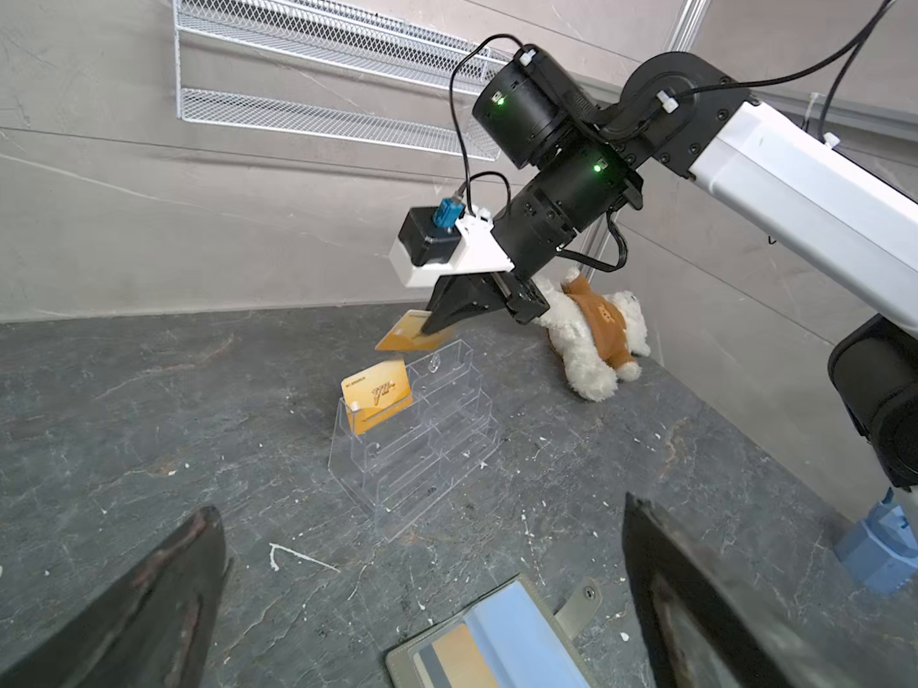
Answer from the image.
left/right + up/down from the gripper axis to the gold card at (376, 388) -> To line the gripper up with the gold card at (376, 388) in its own frame, it should move 5.6 centimeters to the left and 21.5 centimeters down.
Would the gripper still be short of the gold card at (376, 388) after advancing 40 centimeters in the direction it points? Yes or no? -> no
